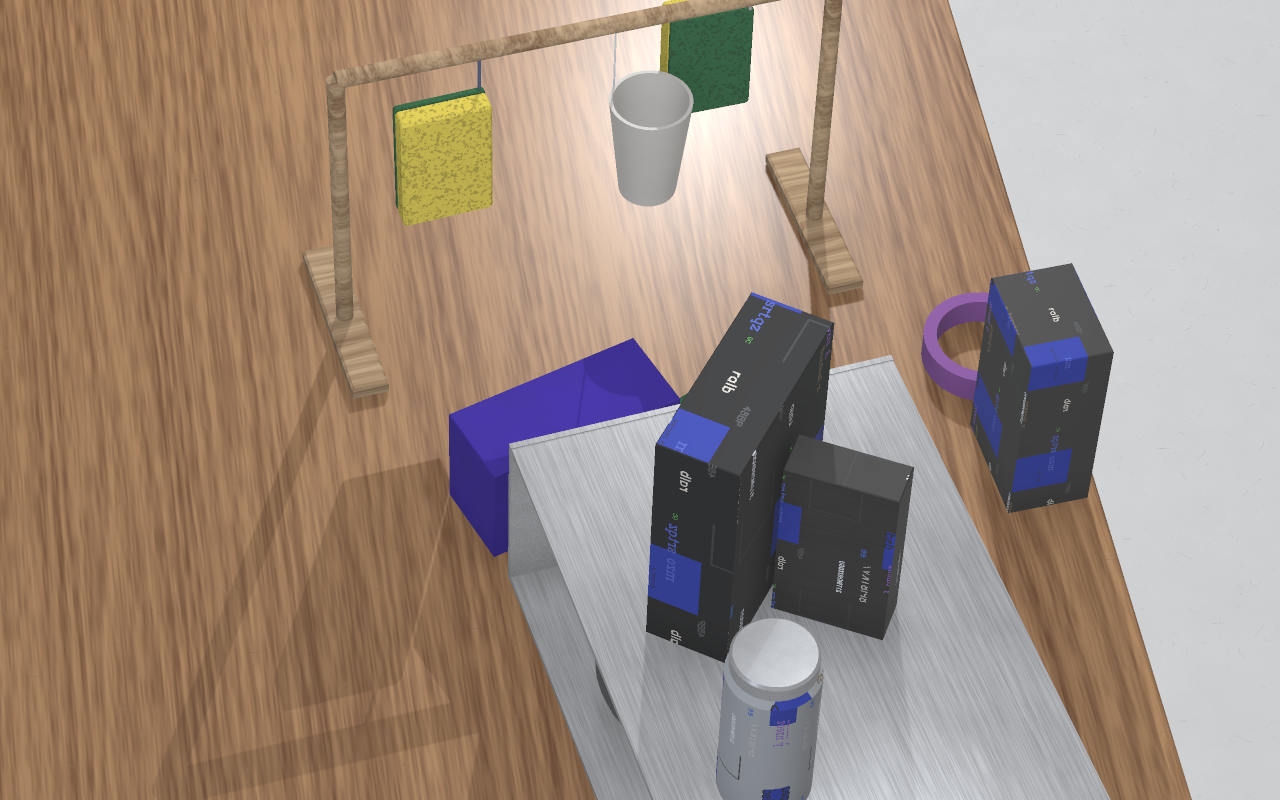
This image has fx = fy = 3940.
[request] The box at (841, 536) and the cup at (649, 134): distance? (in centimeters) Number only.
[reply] 46
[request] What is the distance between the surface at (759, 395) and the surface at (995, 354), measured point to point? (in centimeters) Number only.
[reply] 42
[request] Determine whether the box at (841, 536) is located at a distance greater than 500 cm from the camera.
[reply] No.
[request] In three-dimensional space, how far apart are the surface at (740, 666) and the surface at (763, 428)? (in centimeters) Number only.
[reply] 17
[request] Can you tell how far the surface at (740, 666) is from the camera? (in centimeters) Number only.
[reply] 260
